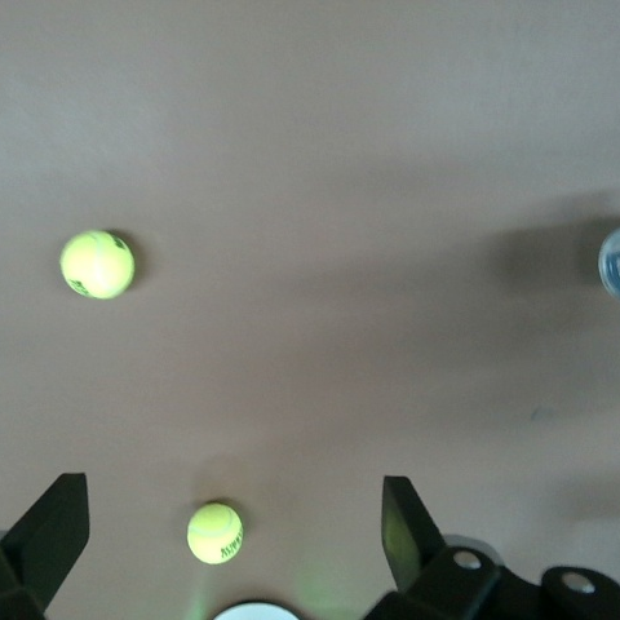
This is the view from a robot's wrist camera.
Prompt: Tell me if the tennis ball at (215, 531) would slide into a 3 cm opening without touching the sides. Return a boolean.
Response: False

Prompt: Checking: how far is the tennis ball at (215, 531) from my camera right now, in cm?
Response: Approximately 59.9 cm.

